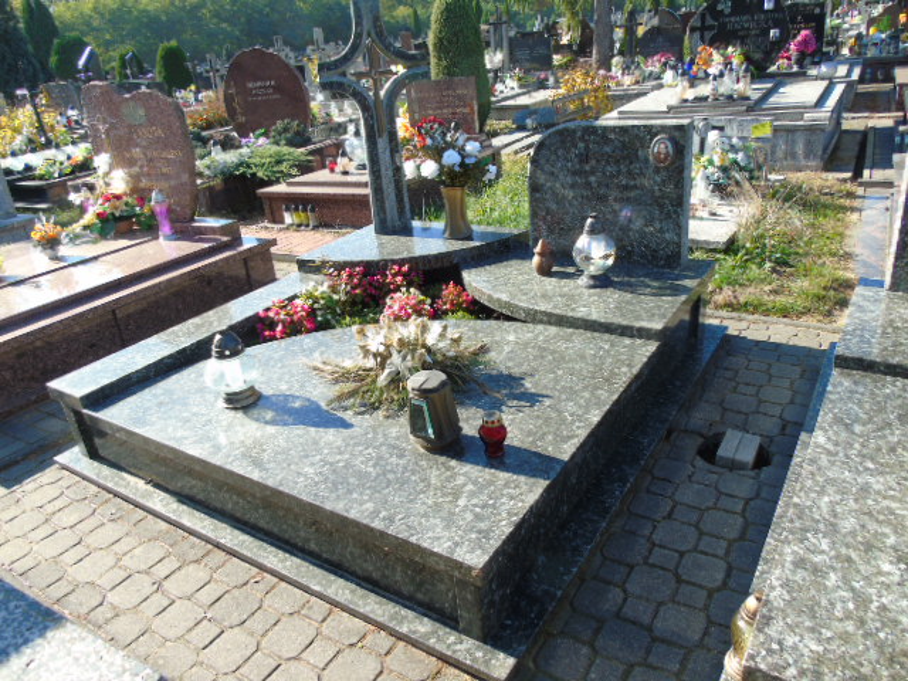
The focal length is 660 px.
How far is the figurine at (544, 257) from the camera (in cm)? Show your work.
Opposite edges: (542, 238), (542, 276)
Real size ≈ 18.9 cm
Apparent size = 276 − 238 = 38 px
Distance = focal length × real size ÷ apparent size = 660 × 18.9 ÷ 38 = 328.3 cm
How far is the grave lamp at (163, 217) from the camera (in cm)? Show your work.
Opposite edges: (157, 188), (167, 239)
Real size ≈ 34.5 cm
Apparent size = √((167 − 157)² + (239 − 188)²) = 52 px
Distance = focal length × real size ÷ apparent size = 660 × 34.5 ÷ 52 = 437.9 cm
